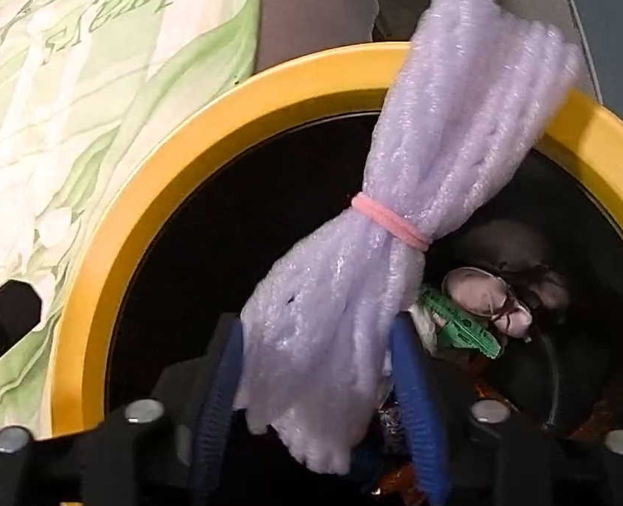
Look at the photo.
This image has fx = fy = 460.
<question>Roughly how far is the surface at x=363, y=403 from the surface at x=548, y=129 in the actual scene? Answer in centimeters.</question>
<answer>10.3</answer>
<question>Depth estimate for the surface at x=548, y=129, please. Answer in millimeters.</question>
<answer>128</answer>
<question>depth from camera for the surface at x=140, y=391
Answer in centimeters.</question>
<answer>21.7</answer>
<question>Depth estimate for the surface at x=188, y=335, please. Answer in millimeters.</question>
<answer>239</answer>
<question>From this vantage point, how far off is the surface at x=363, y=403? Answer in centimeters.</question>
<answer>12.9</answer>
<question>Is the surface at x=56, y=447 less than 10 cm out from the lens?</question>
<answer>yes</answer>
